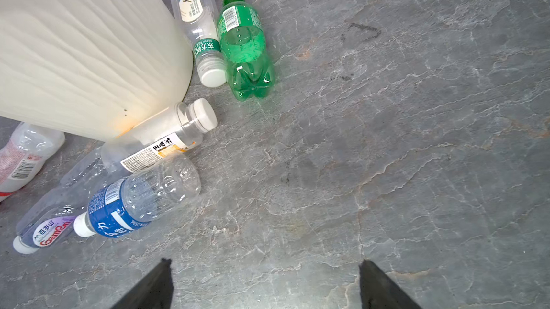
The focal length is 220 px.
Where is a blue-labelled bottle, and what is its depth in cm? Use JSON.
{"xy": [133, 201], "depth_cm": 24.9}
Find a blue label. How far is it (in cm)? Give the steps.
Position in the image: (111, 220)
Edges: (102, 189), (124, 234)
Span in pixels = sqrt((124 - 102)**2 + (234 - 189)**2) = 50 px
Physical span ~ 5.7 cm
Depth = focal length * physical span / span in pixels = 220 * 5.7 / 50 = 25.1 cm
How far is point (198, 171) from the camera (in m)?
0.302
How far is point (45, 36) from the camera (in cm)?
17.7
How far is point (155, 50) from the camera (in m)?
0.269
